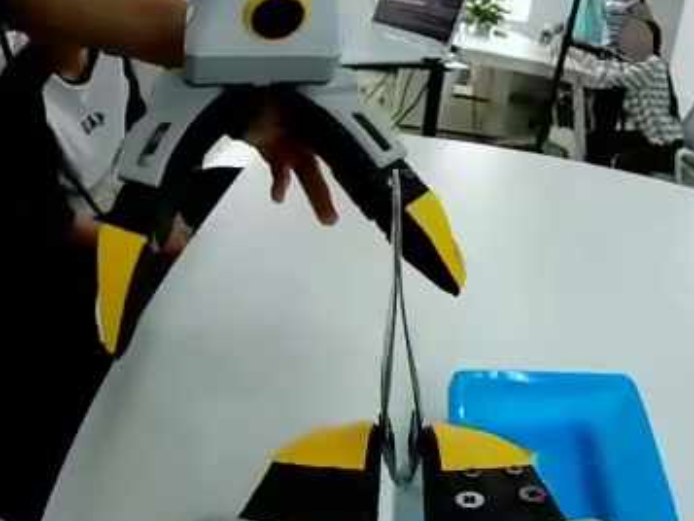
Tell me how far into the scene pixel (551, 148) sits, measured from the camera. About 214.8 cm.
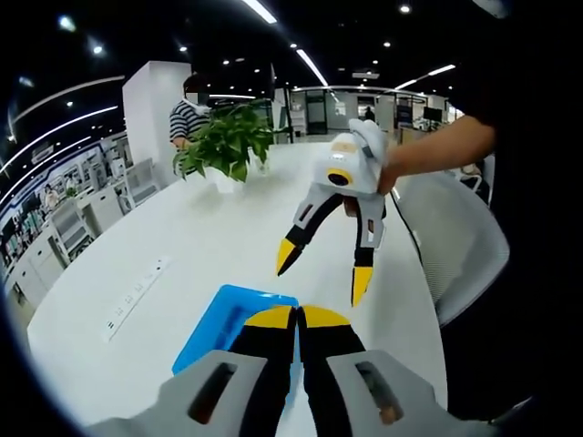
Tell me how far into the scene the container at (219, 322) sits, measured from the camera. About 24.6 cm.
